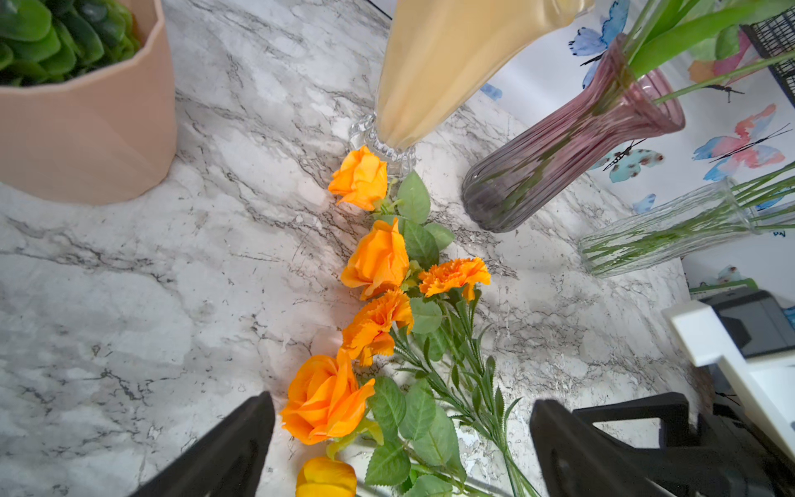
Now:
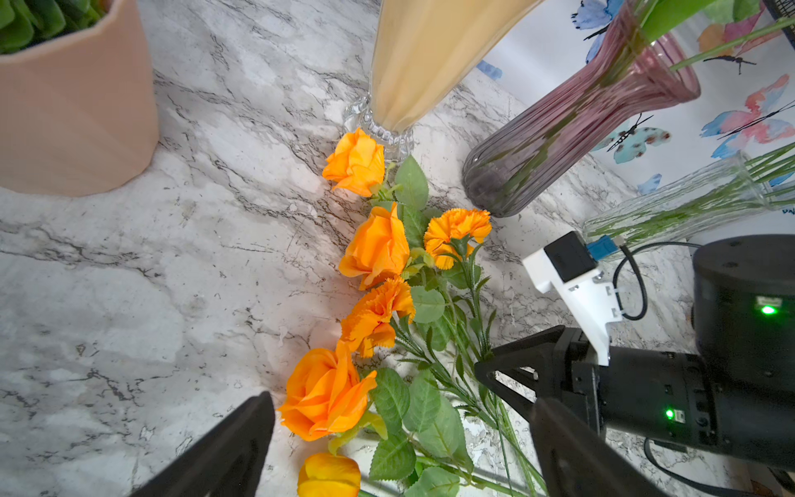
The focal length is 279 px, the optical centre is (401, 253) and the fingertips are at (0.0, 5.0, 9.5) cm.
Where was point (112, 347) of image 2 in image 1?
[125, 349]
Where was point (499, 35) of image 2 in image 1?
[497, 67]
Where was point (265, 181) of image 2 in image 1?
[274, 193]
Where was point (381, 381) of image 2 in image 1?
[379, 389]
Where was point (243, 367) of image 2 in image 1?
[247, 371]
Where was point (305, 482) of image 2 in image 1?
[303, 485]
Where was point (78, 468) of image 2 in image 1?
[88, 464]
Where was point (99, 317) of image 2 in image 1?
[114, 319]
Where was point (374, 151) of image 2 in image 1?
[378, 168]
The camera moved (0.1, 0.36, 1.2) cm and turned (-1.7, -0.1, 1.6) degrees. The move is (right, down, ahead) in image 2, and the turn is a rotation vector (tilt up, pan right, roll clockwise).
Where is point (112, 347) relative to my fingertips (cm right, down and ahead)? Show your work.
Match in image 1: (125, 349)
Lens distortion: small
With the camera's turn undone = (125, 349) rotated by (1.7, 0.1, -1.6) degrees = (131, 347)
Shift in x = 131 - 112 = 19 px
Pixels from centre = 131 - 401 = -270 px
Depth = (focal length * move right - pixels from centre * move ahead) / shift = (279 * 0.1 - (-270) * 1.2) / 19 = (27.9 - (-324)) / 19 = 351.9 / 19 = 18.5 cm
Right of the camera ≈ -19.2 cm
Down from the camera ≈ 5.9 cm
From the fingertips = (right, down, depth) - fingertips = (-19.2, 5.9, 18.5) - (0.0, 5.0, 9.5) = (-19.2, 0.9, 9.0) cm
Would the fingertips close on that exact spot? no
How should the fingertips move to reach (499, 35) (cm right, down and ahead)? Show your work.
Match in image 1: (497, 67)
Lens distortion: small
With the camera's turn undone = (497, 67) rotated by (1.7, 0.1, -1.6) degrees = (494, 52)
Shift in y = 52 - 35 = 17 px
Pixels from centre = 52 - 253 = -201 px
Depth = (focal length * move down - pixels from centre * move ahead) / shift = (279 * 0.36 - (-201) * 1.2) / 17 = (100.44 - (-241.2)) / 17 = 341.64 / 17 = 20.1 cm
Right of the camera ≈ 7.1 cm
Down from the camera ≈ -14.7 cm
From the fingertips = (right, down, depth) - fingertips = (7.1, -14.7, 20.1) - (0.0, 5.0, 9.5) = (7.1, -19.7, 10.6) cm
Would the fingertips close on that exact spot? no
